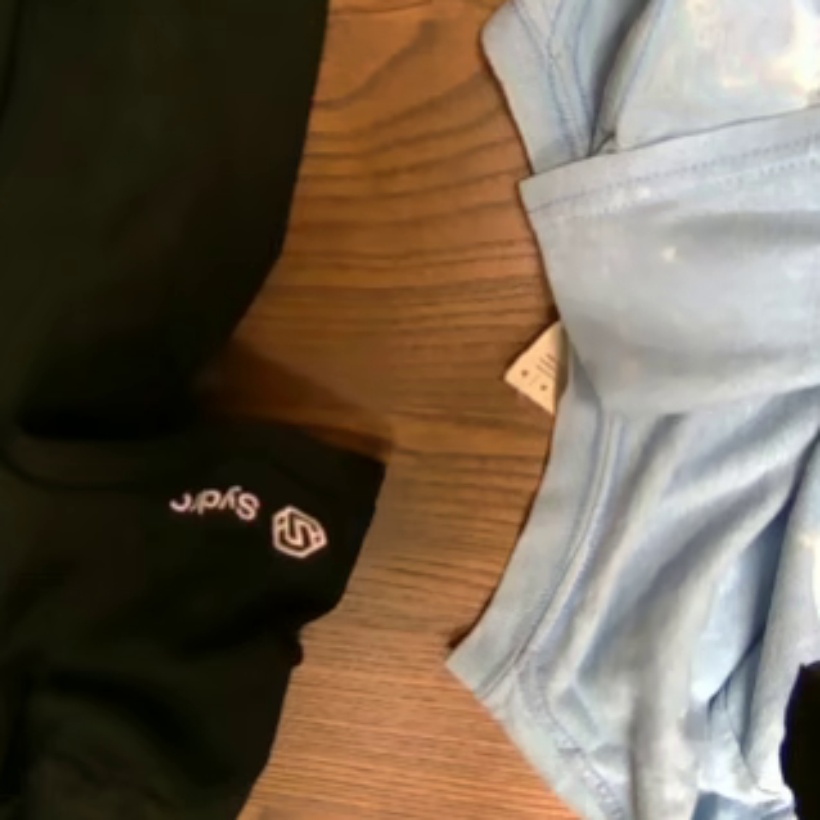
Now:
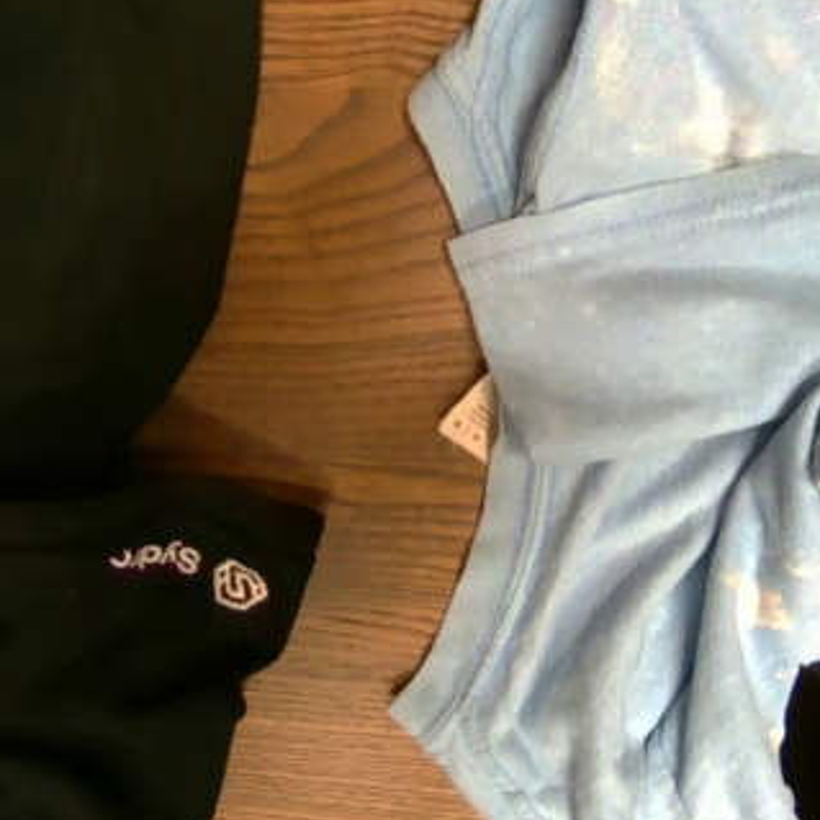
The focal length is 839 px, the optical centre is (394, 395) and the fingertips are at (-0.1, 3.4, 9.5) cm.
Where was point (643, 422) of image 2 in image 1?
[722, 374]
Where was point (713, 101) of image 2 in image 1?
[811, 31]
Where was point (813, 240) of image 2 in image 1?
out of view
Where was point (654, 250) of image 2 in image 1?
[739, 192]
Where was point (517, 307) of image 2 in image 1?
[592, 251]
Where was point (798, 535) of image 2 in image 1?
out of view
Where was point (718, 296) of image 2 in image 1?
[807, 241]
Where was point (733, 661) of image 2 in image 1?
[808, 625]
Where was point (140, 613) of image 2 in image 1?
[198, 556]
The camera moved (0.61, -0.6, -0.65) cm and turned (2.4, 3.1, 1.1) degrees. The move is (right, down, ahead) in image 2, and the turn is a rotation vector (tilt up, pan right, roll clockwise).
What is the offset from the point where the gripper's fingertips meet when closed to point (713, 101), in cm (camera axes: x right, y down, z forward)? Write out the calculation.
Match in image 1: (811, 31)
Lens distortion: small
With the camera's turn undone = (811, 31) rotated by (-2.4, -3.1, -1.1) degrees = (743, 73)
Shift in x = 743 - 713 = 30 px
Pixels from centre = 743 - 394 = 349 px
Depth = (focal length * move right - pixels from centre * move ahead) / shift = (839 * 0.61 - 349 * (-0.65)) / 30 = (511.79 - (-226.85)) / 30 = 738.64 / 30 = 24.6 cm
Right of the camera = (x - centre x) * depth / focal length = (713 - 394) * 24.6 / 839 = 9.4 cm
Down from the camera = (y - centre y) * depth / focal length = (101 - 395) * 24.6 / 839 = -8.6 cm
From the fingertips = (right, down, depth) - fingertips = (9.4, -8.6, 24.6) - (-0.1, 3.4, 9.5) = (9.5, -12.0, 15.1) cm
Would the fingertips close on that exact spot? no
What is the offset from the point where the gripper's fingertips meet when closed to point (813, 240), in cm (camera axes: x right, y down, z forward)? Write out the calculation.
Match in image 1: out of view, so can't triangulate
Depth ~ 23.4 cm
Right of the camera = (x - centre x) * depth / focal length = (813 - 394) * 23.4 / 839 = 11.7 cm
Down from the camera = (y - centre y) * depth / focal length = (240 - 395) * 23.4 / 839 = -4.3 cm
From the fingertips = (right, down, depth) - fingertips = (11.7, -4.3, 23.4) - (-0.1, 3.4, 9.5) = (11.8, -7.7, 13.9) cm
Would the fingertips close on that exact spot? no
